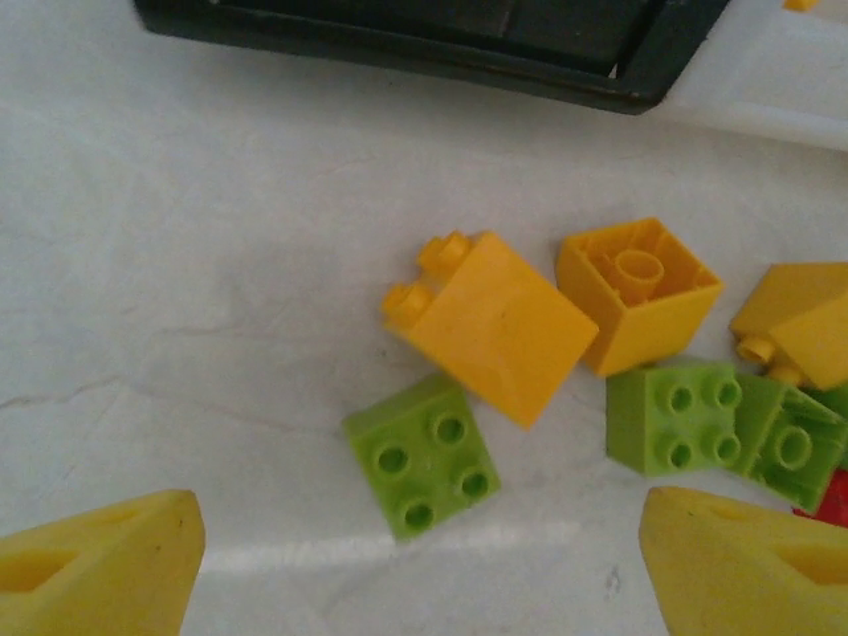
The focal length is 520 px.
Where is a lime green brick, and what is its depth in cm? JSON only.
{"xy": [422, 455], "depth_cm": 13.1}
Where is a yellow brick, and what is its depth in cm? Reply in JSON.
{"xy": [490, 325], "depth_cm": 12.1}
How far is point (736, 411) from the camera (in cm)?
16.2
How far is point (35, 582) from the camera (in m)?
0.071
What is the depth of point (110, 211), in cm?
12.7
